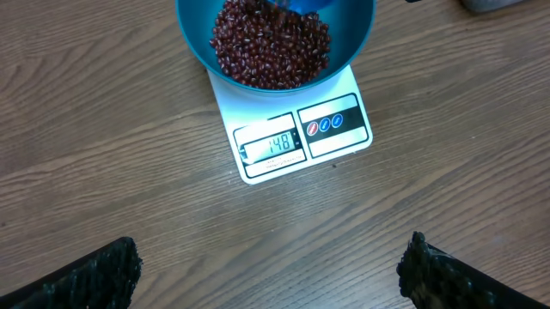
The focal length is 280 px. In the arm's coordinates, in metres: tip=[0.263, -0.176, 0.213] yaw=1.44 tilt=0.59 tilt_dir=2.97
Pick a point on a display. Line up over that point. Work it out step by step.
Display: pixel (271, 146)
Spot straight below the gripper: (268, 211)
Offset right in the image ≈ 0.002 m
Offset up in the image ≈ 0.072 m
Image right, in the arm's axes = (cos(yaw), sin(yaw)) = (cos(1.44), sin(1.44)) = (0.130, 0.991)
Image up, in the arm's axes = (-sin(yaw), cos(yaw)) = (-0.991, 0.130)
Move = offset right × image right + offset up × image up = 0.002 × (0.130, 0.991) + 0.072 × (-0.991, 0.130) = (-0.071, 0.011) m
Goal = tip + move = (0.263, -0.176) + (-0.071, 0.011) = (0.192, -0.165) m
Length of the move = √((-0.071)² + 0.011²) = 0.072 m
Lined up before moving (within 0.02 m)? 0.072 ≥ 0.02, so no
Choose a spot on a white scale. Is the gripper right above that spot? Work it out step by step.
White scale: pixel (293, 130)
Spot straight below the gripper: (268, 211)
Offset right in the image ≈ 0.025 m
Offset up in the image ≈ 0.089 m
Image right, in the arm's axes = (cos(yaw), sin(yaw)) = (cos(1.44), sin(1.44)) = (0.130, 0.991)
Image up, in the arm's axes = (-sin(yaw), cos(yaw)) = (-0.991, 0.130)
Move = offset right × image right + offset up × image up = 0.025 × (0.130, 0.991) + 0.089 × (-0.991, 0.130) = (-0.085, 0.036) m
Goal = tip + move = (0.263, -0.176) + (-0.085, 0.036) = (0.178, -0.140) m
Length of the move = √((-0.085)² + 0.036²) = 0.092 m
Lined up (within 0.02 m)? 0.092 ≥ 0.02, so no
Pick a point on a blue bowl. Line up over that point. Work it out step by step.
Blue bowl: pixel (348, 15)
Spot straight below the gripper: (268, 211)
Offset right in the image ≈ 0.074 m
Offset up in the image ≈ 0.195 m
Image right, in the arm's axes = (cos(yaw), sin(yaw)) = (cos(1.44), sin(1.44)) = (0.130, 0.991)
Image up, in the arm's axes = (-sin(yaw), cos(yaw)) = (-0.991, 0.130)
Move = offset right × image right + offset up × image up = 0.074 × (0.130, 0.991) + 0.195 × (-0.991, 0.130) = (-0.184, 0.099) m
Goal = tip + move = (0.263, -0.176) + (-0.184, 0.099) = (0.079, -0.077) m
Length of the move = √((-0.184)² + 0.099²) = 0.209 m
Lined up before moving (within 0.02 m)? 0.209 ≥ 0.02, so no
